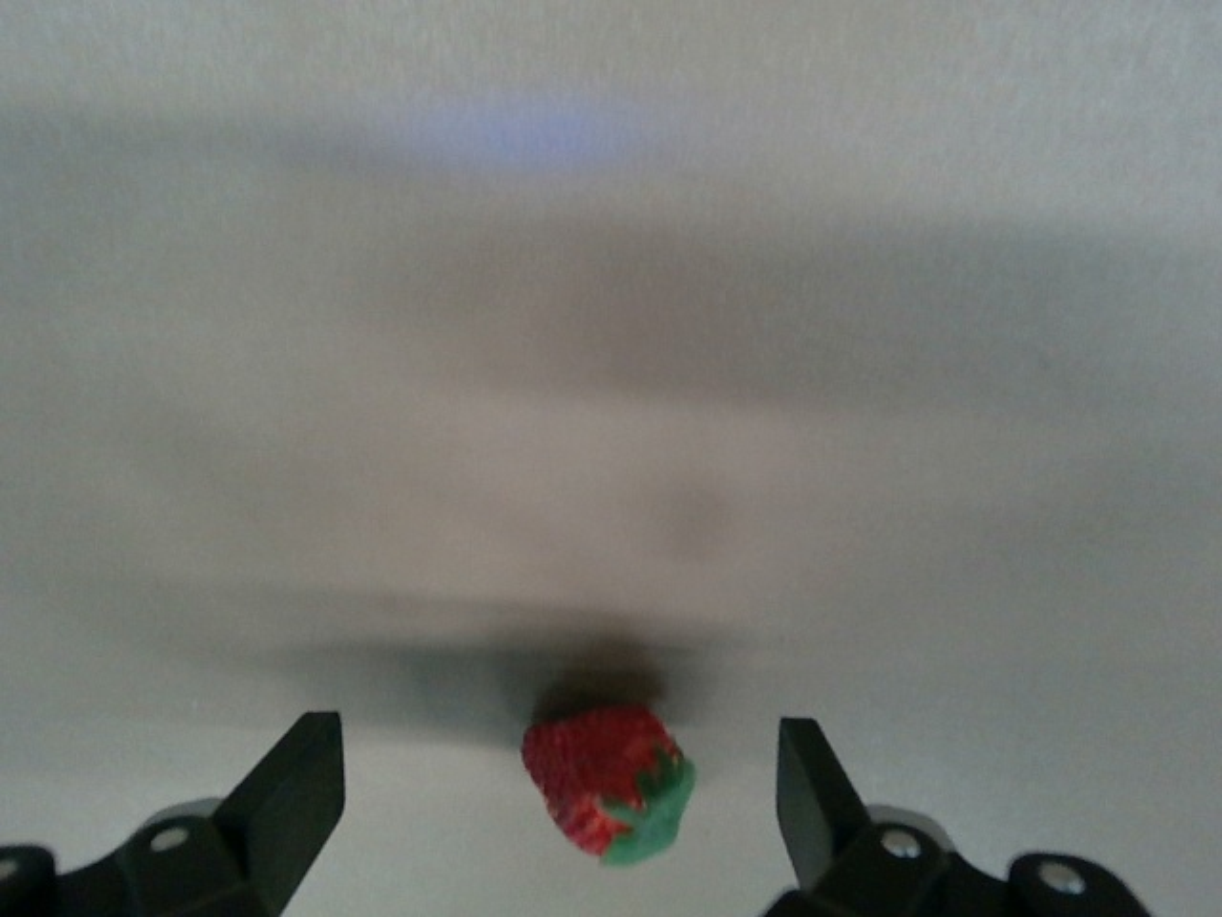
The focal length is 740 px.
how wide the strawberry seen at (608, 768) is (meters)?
0.030
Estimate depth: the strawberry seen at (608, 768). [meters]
0.150
